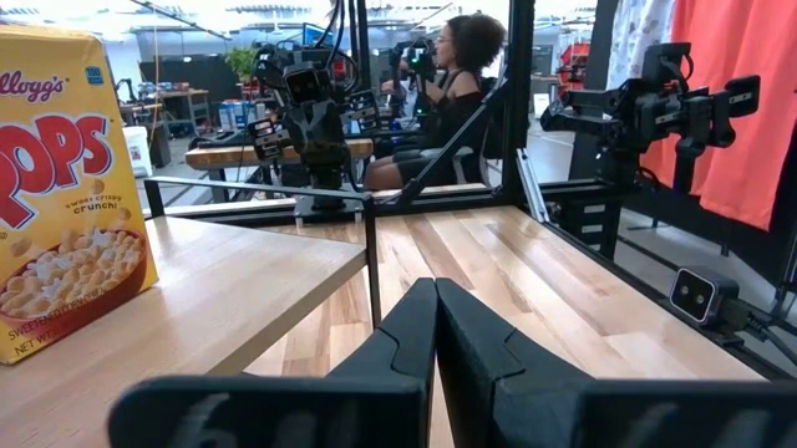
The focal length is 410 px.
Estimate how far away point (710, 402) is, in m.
0.036
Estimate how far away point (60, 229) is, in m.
0.168
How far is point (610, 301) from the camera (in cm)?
46.1
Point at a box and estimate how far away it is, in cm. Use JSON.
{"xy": [76, 256], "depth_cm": 17.4}
